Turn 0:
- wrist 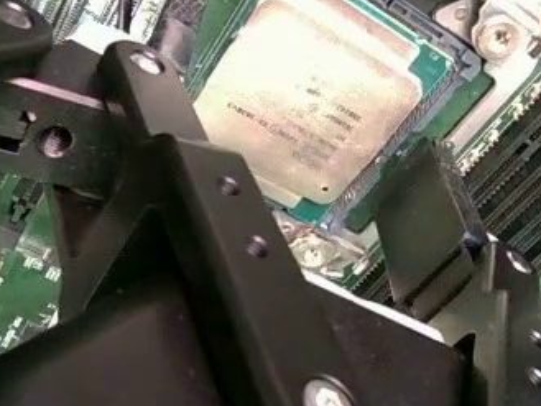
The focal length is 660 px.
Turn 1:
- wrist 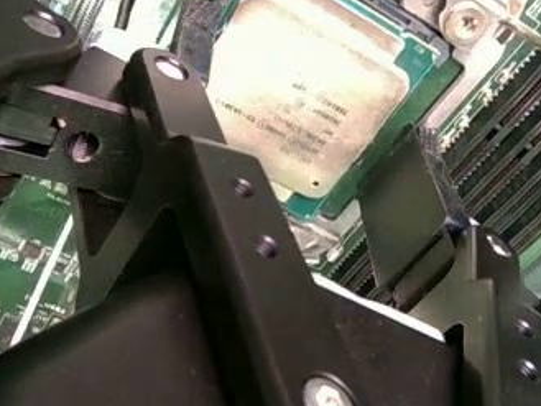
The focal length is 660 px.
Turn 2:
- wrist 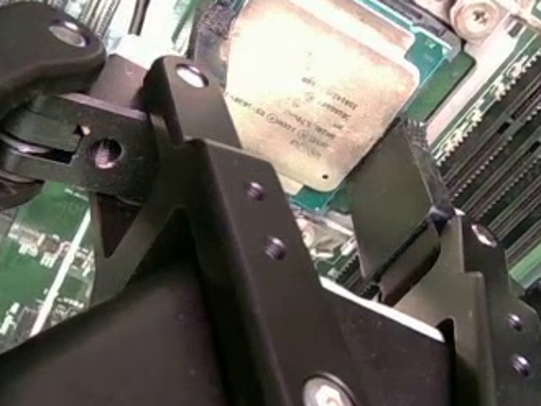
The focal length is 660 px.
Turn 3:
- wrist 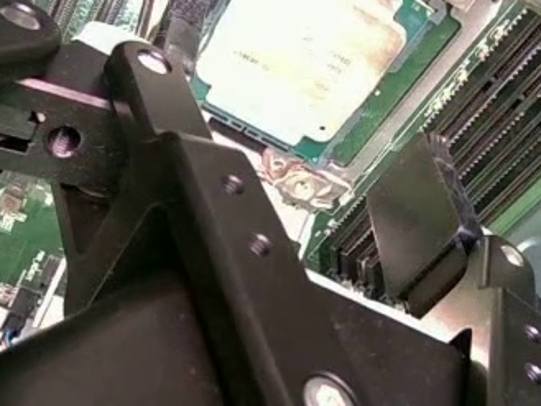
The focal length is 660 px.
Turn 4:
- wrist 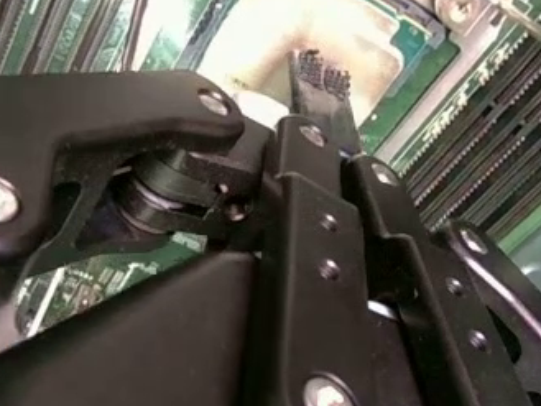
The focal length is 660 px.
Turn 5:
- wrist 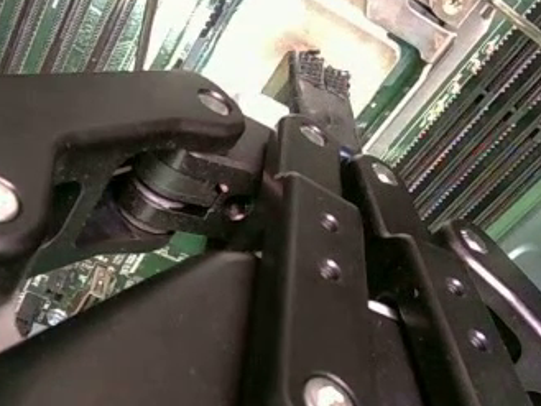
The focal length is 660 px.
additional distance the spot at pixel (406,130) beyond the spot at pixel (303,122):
5.7 cm
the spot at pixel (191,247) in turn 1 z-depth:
8.3 cm
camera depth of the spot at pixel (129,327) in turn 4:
7.1 cm
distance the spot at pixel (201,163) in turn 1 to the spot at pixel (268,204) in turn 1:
1.1 cm
